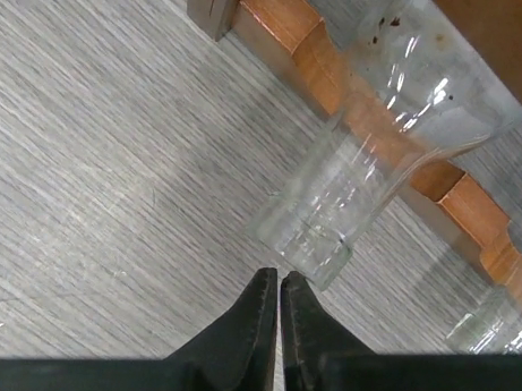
Input: Along the approach vector, what's the offset from the TCP to the bottle at pixel (427, 101)? (in centimetres) Roughly is fine. Don't use digits.
Output: Three centimetres
Input: What lateral offset do the fingertips have to make up to be aligned with the bottle at pixel (427, 101)? (in centimetres) Roughly is fine. Don't use digits.
Output: Four centimetres right
